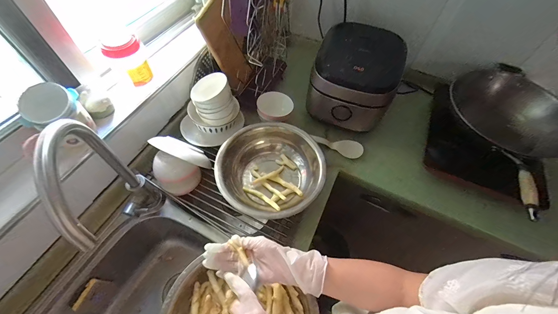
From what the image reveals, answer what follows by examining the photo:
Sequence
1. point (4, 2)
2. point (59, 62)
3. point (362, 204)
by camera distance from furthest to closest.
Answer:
point (362, 204) → point (59, 62) → point (4, 2)

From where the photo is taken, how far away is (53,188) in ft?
1.019

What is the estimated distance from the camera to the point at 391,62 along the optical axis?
833mm

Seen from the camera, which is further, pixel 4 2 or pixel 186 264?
pixel 186 264

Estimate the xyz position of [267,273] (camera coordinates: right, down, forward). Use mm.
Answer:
(-20, 205, 432)

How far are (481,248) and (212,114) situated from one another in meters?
0.886

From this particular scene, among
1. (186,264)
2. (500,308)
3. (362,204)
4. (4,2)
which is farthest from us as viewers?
(362,204)

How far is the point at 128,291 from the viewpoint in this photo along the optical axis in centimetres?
73.4

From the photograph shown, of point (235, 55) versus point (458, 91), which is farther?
point (458, 91)

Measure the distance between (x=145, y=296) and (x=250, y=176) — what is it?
1.629ft

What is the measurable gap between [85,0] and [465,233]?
137.0cm

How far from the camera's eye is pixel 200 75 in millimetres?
745

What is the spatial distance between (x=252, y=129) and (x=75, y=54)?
445 mm

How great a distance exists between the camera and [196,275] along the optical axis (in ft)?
1.730

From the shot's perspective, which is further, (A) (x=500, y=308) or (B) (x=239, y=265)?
(B) (x=239, y=265)

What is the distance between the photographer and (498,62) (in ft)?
2.753

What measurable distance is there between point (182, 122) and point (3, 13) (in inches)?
15.89

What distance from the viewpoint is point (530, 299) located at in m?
0.217

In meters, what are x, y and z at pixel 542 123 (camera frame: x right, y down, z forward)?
(0.907, -0.116, 0.843)

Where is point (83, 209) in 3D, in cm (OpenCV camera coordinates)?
(-48.5, 13.0, 60.9)

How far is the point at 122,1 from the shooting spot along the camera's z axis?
0.810m

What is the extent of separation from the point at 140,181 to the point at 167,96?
0.891 feet

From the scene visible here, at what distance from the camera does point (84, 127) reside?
1.366 feet
